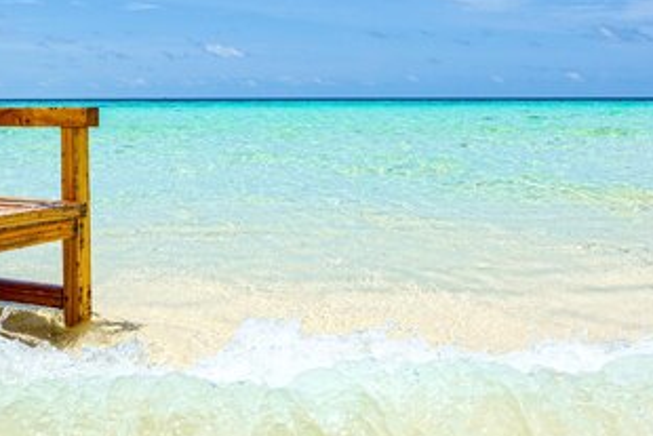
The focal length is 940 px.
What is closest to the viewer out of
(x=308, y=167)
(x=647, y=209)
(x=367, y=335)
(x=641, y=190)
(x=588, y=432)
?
(x=588, y=432)

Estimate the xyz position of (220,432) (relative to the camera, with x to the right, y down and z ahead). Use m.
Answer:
(-0.25, 0.50, 2.25)

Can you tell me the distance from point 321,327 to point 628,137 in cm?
1701

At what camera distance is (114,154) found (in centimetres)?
1341

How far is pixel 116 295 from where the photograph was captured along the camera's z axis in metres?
4.28

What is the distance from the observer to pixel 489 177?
980cm

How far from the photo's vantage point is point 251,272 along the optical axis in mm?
4767

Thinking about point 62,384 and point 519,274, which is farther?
point 519,274

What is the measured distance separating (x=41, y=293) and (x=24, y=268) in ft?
4.84

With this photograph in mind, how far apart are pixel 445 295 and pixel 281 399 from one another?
2091 mm

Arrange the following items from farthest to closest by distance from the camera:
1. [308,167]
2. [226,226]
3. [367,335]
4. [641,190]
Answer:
[308,167] > [641,190] > [226,226] > [367,335]

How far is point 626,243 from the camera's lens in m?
5.84

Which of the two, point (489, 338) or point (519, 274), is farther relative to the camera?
point (519, 274)

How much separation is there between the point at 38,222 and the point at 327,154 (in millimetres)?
10466

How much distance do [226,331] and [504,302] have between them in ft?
4.36

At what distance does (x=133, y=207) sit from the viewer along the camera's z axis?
7149 mm

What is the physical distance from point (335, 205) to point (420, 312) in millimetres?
3344

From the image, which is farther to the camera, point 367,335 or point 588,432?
point 367,335

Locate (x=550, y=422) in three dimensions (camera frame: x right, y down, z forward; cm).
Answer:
(55, 50, 244)

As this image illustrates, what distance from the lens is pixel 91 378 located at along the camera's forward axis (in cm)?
259

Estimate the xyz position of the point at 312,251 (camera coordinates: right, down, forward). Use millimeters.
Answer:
(-83, 188, 5387)

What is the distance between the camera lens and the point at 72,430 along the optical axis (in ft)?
7.30

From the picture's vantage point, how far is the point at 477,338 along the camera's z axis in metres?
3.72
